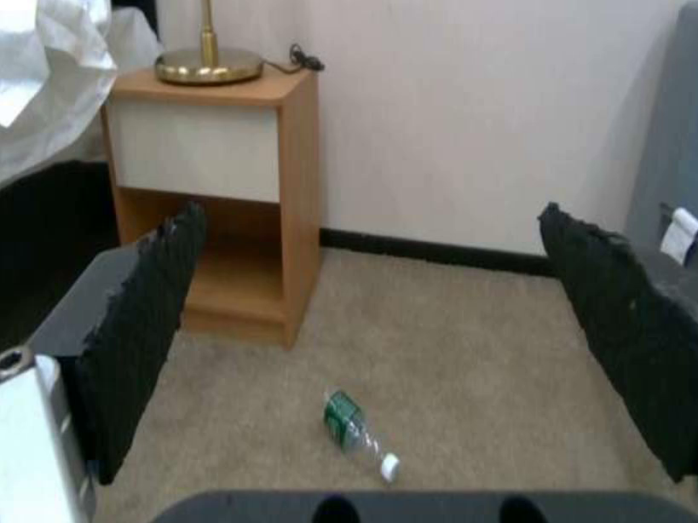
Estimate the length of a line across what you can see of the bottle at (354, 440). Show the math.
Physical size ≈ 5.5 cm
Opposite edges: (342, 450), (368, 430)
Size in pixels = √((368 − 342)² + (450 − 430)²) = 33 px
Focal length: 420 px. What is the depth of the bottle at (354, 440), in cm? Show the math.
Depth = focal length × physical size / size in pixels = 420 × 5.5 / 33 = 70.0 cm
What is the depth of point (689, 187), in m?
0.848
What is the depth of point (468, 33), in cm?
101.7
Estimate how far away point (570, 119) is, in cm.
102.7
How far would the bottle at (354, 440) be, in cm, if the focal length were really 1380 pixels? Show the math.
Depth = focal length × physical size / size in pixels = 1380 × 5.5 / 33 = 230.0 cm
